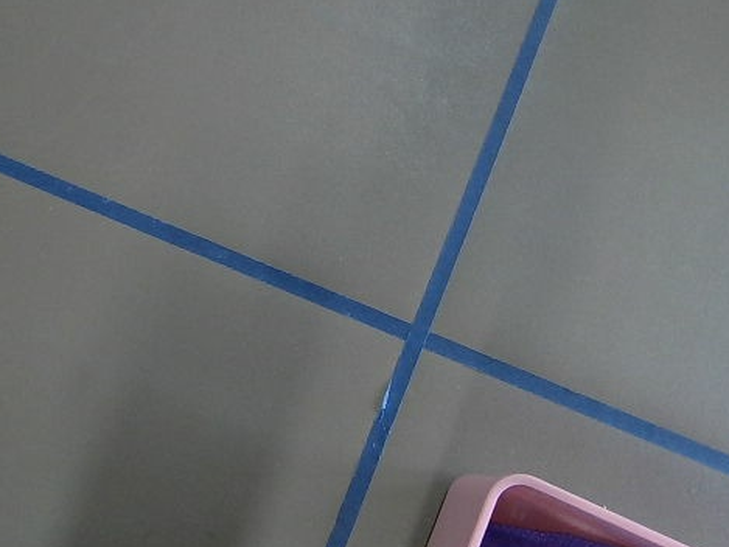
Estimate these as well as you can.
**Question:** Estimate the camera's range to point x=201, y=504. (in mm) Leave out the unit.
**Answer:** 381

**Question:** Need depth of point x=111, y=42 from the camera. (in mm) Leave out the unit.
**Answer:** 417

**Question:** Compute the depth of point x=498, y=519 in camera coordinates. (in mm) Leave out the unit.
**Answer:** 389

**Question:** Camera distance of point x=662, y=241? (in mm) Leave out the unit.
**Answer:** 428

**Question:** How far into the scene is point x=131, y=258, counting from the camera? (in mm) Leave out the unit.
**Answer:** 398

**Question:** Report the depth value at point x=20, y=395. (in mm) Leave out the unit.
**Answer:** 381

**Question:** Estimate depth: point x=437, y=170. (in mm) Leave out the unit.
**Answer:** 423

